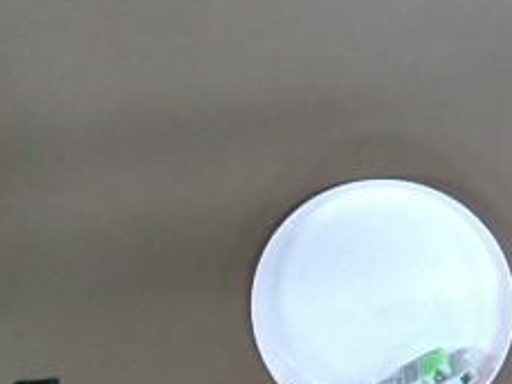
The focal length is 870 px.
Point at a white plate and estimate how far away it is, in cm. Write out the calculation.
Pixel: (382, 275)
Edges: (256, 340), (505, 263)
Size in pixels = √((505 − 256)² + (340 − 263)²) = 261 px
Actual size ≈ 18.3 cm
Distance from the camera = focal length × actual size / size in pixels = 870 × 18.3 / 261 = 61.0 cm
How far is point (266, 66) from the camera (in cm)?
60.9
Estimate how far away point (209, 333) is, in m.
0.628
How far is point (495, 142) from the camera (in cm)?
61.1
